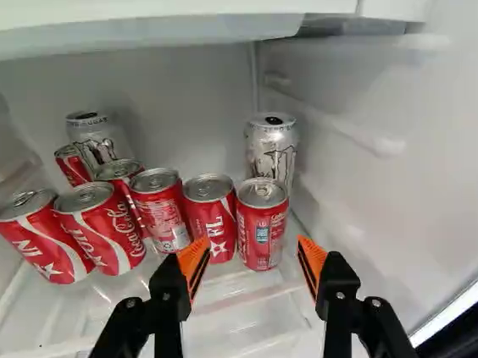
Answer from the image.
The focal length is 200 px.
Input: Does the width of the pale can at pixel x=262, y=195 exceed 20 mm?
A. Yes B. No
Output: A.
